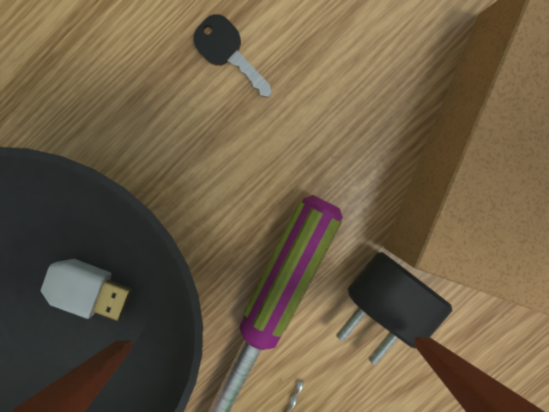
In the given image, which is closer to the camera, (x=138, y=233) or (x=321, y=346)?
(x=138, y=233)

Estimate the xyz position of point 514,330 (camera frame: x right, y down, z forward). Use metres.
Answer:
(0.120, 0.062, 0.159)

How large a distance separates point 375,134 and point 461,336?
0.359 feet

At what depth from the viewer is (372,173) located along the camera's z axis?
0.485 ft

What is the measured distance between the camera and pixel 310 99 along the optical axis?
0.470 ft

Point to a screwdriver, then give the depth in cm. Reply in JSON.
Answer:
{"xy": [280, 290], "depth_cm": 13.2}

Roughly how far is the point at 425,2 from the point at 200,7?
3.88 inches

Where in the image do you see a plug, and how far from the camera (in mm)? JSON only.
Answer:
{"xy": [394, 305], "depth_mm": 130}

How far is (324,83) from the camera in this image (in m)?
0.143

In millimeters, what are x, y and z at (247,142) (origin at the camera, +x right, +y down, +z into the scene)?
(-12, -29, 145)

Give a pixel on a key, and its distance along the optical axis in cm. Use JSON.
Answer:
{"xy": [226, 49], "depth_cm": 13.7}

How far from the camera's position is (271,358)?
6.18 inches

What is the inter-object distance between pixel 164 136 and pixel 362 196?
9.5cm

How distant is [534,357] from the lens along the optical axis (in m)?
0.161

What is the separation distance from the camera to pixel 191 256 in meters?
0.150

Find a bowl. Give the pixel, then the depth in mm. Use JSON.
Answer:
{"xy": [111, 242], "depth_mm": 144}

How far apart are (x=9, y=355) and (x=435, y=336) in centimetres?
20.2

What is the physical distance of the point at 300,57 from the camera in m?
0.141

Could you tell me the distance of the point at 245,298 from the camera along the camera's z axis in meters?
0.153
